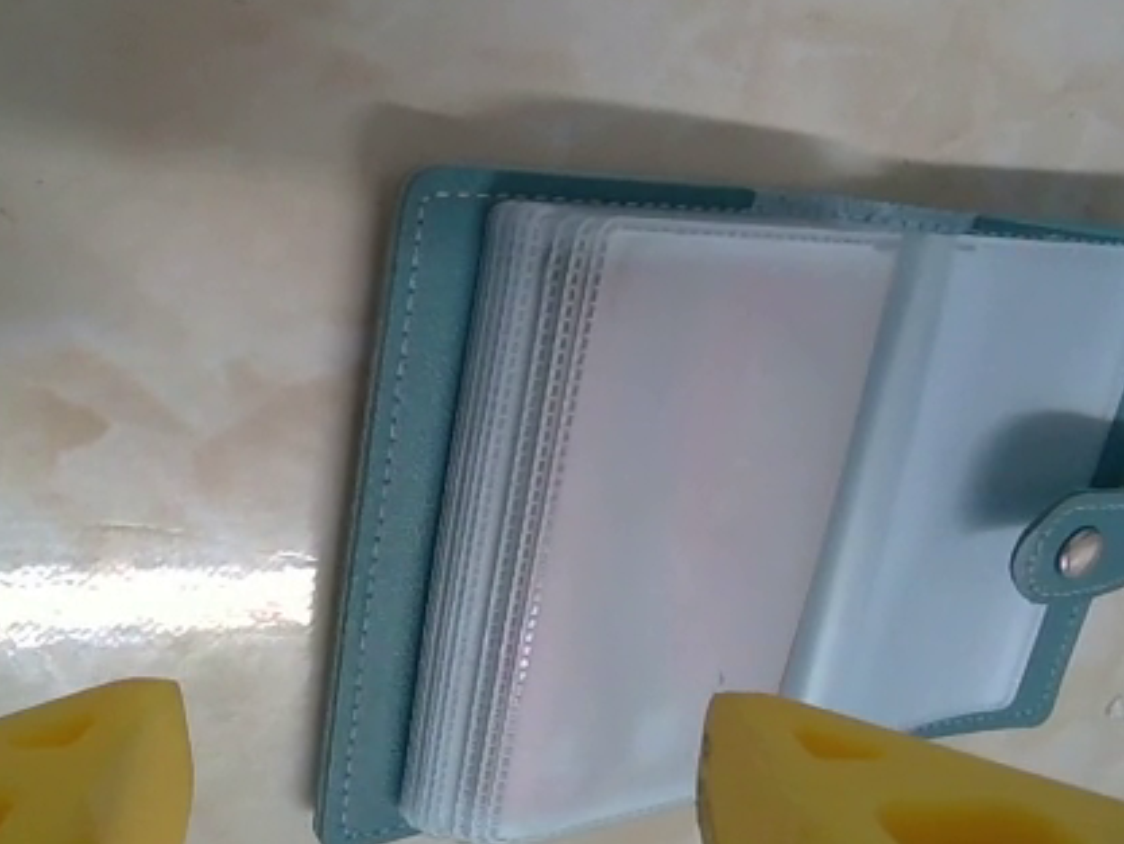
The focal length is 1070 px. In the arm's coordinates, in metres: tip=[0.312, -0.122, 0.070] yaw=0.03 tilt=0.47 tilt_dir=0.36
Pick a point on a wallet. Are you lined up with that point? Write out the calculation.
Wallet: at (812, 448)
Where the gripper would land: (260, 489)
Offset right in the image ≈ 0.081 m
Offset up in the image ≈ -0.002 m
Image right, in the arm's axes = (cos(yaw), sin(yaw)) = (cos(0.03), sin(0.03)) = (1.000, 0.030)
Image up, in the arm's axes = (-sin(yaw), cos(yaw)) = (-0.030, 1.000)
Move = offset right × image right + offset up × image up = 0.081 × (1.000, 0.030) + (-0.002) × (-0.030, 1.000) = (0.081, 0.000) m
Target = tip + move = (0.312, -0.122) + (0.081, 0.000) = (0.393, -0.122) m
Distance to move = √(0.081² + 0.000²) = 0.081 m
Lined up (within 0.02 m)? 0.081 ≥ 0.02, so no
